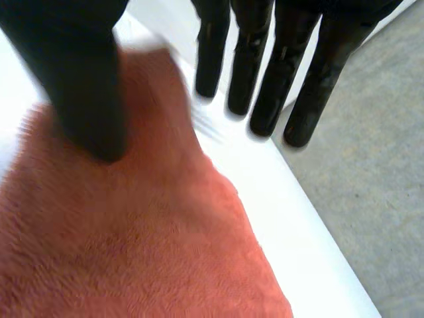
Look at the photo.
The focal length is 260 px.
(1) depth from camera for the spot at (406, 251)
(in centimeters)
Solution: 51.4
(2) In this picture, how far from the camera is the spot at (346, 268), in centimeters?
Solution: 54.0
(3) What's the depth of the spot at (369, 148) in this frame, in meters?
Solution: 0.636
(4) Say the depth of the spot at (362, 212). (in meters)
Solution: 0.593
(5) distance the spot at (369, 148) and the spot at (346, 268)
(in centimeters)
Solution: 29.1
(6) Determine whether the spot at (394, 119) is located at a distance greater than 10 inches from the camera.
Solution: yep
